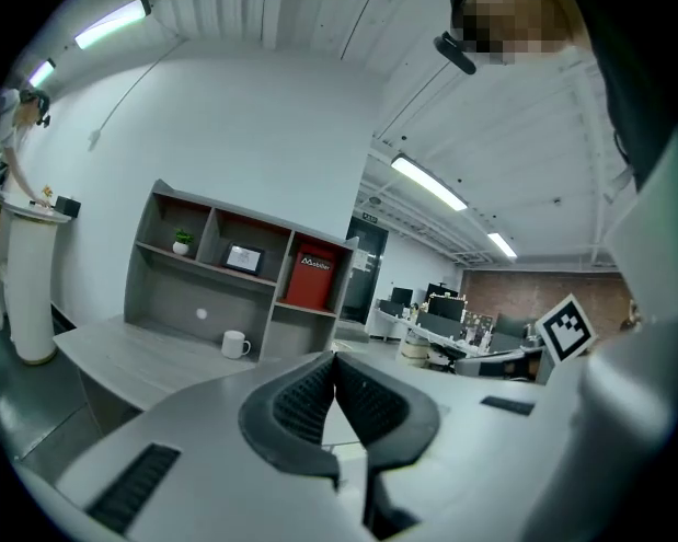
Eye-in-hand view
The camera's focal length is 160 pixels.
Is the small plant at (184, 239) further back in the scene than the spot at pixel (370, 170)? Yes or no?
no
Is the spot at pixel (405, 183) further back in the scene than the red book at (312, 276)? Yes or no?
yes
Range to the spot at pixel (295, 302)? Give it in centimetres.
approx. 66.8 centimetres
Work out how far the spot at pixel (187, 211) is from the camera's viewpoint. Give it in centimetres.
approx. 54.2 centimetres
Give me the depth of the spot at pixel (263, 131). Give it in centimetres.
approx. 65.6 centimetres
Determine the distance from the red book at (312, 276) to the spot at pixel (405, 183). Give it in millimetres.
approx. 2547 millimetres
